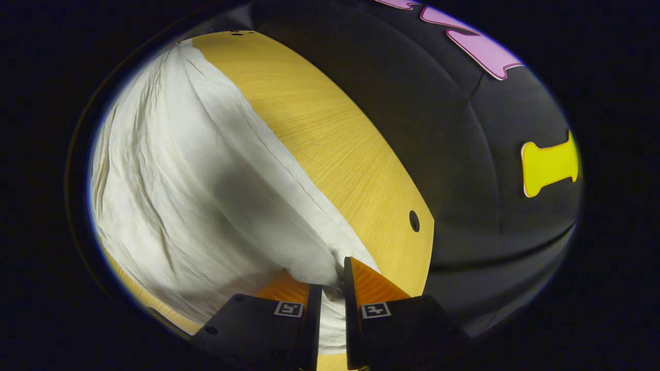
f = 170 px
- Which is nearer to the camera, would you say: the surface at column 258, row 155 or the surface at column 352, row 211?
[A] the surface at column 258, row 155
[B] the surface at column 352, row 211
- [A]
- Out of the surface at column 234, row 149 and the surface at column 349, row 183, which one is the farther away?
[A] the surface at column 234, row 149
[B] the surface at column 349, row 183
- [B]
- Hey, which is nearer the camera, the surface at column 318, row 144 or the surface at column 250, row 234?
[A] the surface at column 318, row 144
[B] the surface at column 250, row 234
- [B]
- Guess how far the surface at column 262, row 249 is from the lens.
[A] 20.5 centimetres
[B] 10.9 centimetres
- [B]
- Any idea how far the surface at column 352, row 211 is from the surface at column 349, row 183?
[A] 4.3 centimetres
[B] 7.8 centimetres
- [A]
